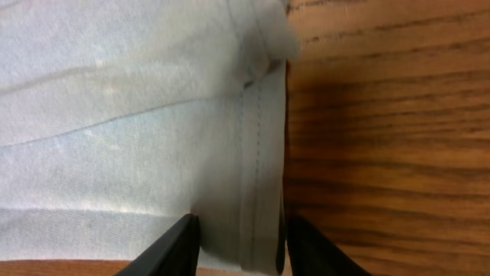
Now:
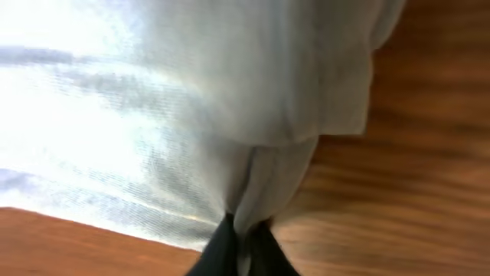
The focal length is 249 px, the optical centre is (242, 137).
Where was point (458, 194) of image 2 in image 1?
[388, 240]
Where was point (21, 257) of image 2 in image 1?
out of view
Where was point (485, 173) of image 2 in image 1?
[398, 221]
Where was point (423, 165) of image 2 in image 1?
[356, 218]
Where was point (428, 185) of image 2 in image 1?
[365, 235]
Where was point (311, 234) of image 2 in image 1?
out of view
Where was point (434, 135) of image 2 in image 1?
[356, 194]
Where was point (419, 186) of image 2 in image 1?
[359, 236]
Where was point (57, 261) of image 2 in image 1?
out of view
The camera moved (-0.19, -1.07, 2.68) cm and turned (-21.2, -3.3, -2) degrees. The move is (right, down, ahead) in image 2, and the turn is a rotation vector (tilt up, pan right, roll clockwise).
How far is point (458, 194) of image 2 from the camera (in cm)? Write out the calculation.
In image 1: (388, 240)
Lens distortion: small
With the camera's turn undone = (388, 240) rotated by (21.2, 3.3, 2) degrees = (393, 149)
Shift in x = 393 - 458 = -65 px
Pixels from centre = 393 - 242 = 151 px
Depth = (focal length * move right - pixels from centre * move ahead) / shift = (249 * (-0.19) - 151 * 2.68) / (-65) = (-47.31 - 404.68) / (-65) = -451.99 / (-65) = 7.0 cm
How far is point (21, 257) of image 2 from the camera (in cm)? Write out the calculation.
In image 1: out of view, so can't triangulate
Depth: about 17.7 cm
